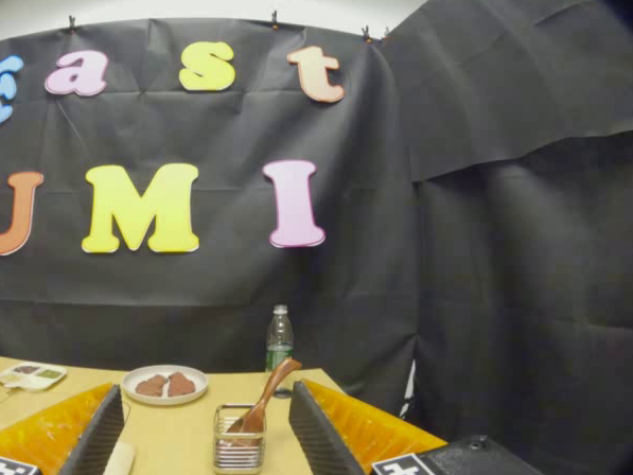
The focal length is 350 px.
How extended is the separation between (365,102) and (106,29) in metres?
1.001

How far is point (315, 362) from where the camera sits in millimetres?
1032

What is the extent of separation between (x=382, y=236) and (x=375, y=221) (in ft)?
0.201

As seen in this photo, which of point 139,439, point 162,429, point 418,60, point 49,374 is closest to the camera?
point 139,439

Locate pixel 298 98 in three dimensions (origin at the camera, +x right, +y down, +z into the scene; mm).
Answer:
(-28, -535, 1081)

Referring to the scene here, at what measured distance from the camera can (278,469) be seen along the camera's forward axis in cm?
39.6

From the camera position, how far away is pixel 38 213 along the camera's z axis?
75.4 cm

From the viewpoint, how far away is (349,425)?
0.112m

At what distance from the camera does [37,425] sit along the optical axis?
0.070 meters

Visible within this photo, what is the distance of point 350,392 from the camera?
3.505 ft

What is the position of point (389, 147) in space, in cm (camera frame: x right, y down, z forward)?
(27.9, -35.2, 116.3)

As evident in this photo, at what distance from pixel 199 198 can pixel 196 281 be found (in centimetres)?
28.0

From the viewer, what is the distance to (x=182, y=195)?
94.4 centimetres

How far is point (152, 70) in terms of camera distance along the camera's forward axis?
92.6 cm

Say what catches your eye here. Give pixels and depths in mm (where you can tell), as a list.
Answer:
- small wire-mesh chopstick holder (239,451)
- brown wooden spoon (266,396): 448 mm

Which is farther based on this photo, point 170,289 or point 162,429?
point 170,289

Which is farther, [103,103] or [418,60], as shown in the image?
[418,60]

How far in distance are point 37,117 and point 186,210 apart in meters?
0.637
